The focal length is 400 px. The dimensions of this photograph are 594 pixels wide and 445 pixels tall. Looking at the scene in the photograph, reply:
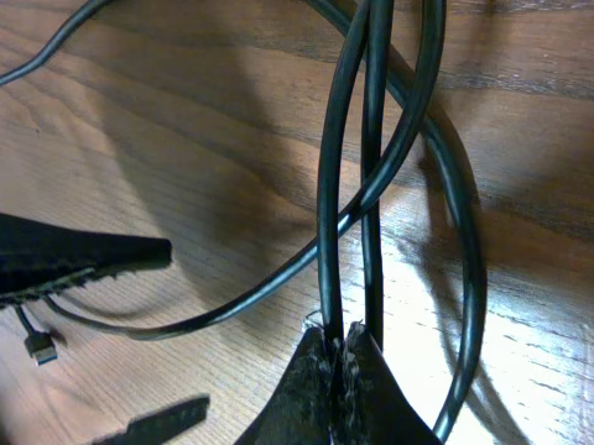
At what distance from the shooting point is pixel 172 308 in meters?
0.196

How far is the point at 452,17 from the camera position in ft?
0.298

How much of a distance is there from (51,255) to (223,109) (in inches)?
2.93

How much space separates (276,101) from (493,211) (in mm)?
74

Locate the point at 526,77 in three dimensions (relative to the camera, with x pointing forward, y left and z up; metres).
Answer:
(0.084, -0.051, 0.032)

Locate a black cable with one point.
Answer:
[332, 223]

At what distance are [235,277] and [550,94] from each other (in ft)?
0.400

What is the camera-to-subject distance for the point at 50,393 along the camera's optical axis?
34.1cm

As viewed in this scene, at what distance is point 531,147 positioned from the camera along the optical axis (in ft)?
0.284

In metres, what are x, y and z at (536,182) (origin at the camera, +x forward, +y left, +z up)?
(0.087, -0.055, 0.009)

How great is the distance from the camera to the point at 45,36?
21.0 cm

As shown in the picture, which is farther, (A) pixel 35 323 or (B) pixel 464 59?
(A) pixel 35 323

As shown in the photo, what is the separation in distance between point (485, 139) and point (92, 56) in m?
0.176

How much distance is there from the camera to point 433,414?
11.9cm

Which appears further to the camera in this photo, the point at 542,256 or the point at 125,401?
the point at 125,401

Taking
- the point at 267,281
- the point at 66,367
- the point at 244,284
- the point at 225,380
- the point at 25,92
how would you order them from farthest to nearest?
the point at 66,367, the point at 25,92, the point at 225,380, the point at 244,284, the point at 267,281

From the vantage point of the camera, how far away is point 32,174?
10.20 inches

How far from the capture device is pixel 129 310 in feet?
0.731
